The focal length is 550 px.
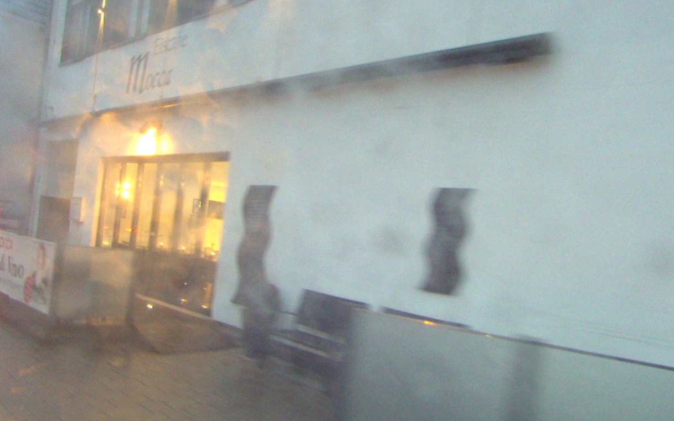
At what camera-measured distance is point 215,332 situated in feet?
24.4

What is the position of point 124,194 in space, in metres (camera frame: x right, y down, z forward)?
(-4.04, -0.28, 10.44)

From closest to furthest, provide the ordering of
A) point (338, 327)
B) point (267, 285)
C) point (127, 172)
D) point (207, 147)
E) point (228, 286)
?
point (338, 327) → point (267, 285) → point (228, 286) → point (207, 147) → point (127, 172)

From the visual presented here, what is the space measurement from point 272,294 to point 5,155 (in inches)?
571

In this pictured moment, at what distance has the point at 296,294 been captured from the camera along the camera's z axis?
671cm

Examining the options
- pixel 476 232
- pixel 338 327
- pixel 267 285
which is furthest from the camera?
pixel 267 285

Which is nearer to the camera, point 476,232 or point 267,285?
point 476,232

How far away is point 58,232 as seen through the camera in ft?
43.3

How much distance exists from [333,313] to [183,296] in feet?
11.5

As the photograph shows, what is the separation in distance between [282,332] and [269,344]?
210 millimetres

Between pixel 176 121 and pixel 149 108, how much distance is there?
853 millimetres

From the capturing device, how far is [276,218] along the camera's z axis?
7.10 m

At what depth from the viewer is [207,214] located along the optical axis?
27.7 feet

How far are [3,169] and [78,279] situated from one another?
13.3m

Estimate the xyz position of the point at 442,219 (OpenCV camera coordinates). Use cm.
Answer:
(105, 10, 545)

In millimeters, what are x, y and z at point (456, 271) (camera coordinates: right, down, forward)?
(1135, 563, 5177)

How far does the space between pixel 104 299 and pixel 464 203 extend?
4368mm

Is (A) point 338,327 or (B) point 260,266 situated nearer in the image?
(A) point 338,327

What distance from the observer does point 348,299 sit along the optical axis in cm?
612

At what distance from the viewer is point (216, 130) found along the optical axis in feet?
27.0

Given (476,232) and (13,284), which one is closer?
(476,232)

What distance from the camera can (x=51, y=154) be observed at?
1305 cm

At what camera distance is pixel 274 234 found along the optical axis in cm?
706
